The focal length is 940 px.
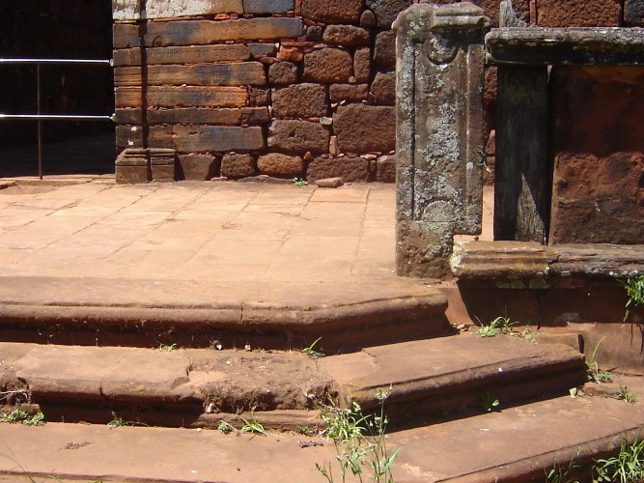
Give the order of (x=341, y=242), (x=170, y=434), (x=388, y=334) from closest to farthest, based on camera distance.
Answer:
(x=170, y=434), (x=388, y=334), (x=341, y=242)

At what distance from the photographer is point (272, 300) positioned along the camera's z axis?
364 cm

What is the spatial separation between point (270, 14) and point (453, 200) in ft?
14.5

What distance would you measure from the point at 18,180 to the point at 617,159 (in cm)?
584

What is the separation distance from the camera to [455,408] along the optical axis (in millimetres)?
3469

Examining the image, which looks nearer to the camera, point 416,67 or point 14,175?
point 416,67

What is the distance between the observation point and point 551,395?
12.3 ft

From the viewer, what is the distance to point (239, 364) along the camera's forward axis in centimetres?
342

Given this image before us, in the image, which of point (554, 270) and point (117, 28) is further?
point (117, 28)

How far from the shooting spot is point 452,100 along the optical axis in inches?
160

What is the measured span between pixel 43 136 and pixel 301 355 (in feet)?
31.5

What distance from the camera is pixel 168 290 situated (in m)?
3.79

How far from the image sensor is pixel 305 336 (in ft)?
11.7

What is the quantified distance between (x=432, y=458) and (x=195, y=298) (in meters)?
1.14

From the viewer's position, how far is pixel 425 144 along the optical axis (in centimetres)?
410

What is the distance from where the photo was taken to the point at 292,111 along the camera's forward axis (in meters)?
8.14

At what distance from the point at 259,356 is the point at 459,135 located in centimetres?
134

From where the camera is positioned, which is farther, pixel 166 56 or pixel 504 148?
pixel 166 56

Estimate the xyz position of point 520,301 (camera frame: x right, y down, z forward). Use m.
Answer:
(0.84, 0.26, 4.05)

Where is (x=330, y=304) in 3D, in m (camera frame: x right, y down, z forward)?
(0.03, 0.24, 3.63)

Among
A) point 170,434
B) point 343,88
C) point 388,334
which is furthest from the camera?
point 343,88

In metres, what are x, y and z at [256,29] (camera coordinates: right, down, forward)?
(-0.57, -1.83, 8.05)

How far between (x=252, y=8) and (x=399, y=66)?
422 cm
